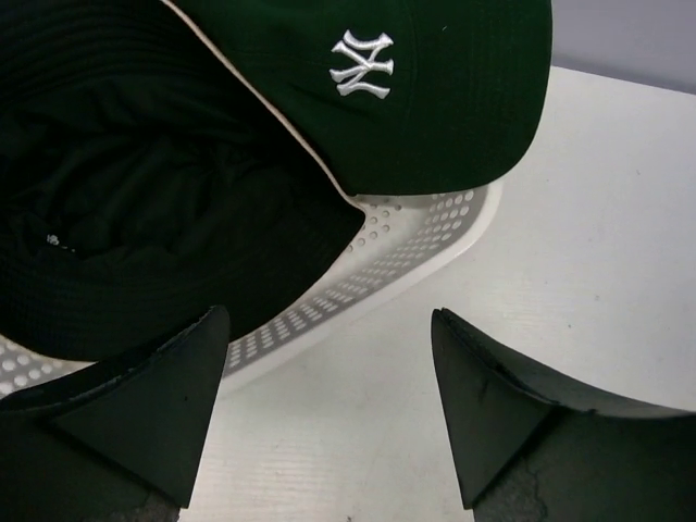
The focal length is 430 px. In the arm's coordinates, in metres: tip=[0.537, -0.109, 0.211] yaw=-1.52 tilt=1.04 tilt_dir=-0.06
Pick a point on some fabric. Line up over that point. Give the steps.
Fabric: at (417, 95)
Spot straight below the gripper: (302, 319)
Gap right in the image: about 0.056 m
Gap up in the image: about 0.126 m
Image right, in the arm's axes = (cos(yaw), sin(yaw)) = (cos(-1.52), sin(-1.52)) = (0.051, -0.999)
Image up, in the arm's axes = (-sin(yaw), cos(yaw)) = (0.999, 0.051)
Move = gap right * image right + gap up * image up = 0.056 * (0.051, -0.999) + 0.126 * (0.999, 0.051) = (0.129, -0.050) m
Goal = tip + move = (0.537, -0.109) + (0.129, -0.050) = (0.666, -0.159) m
Length of the move = sqrt(0.129^2 + (-0.050)^2) = 0.138 m
Lined up before the move (within 0.02 m)? 0.138 >= 0.02, so no
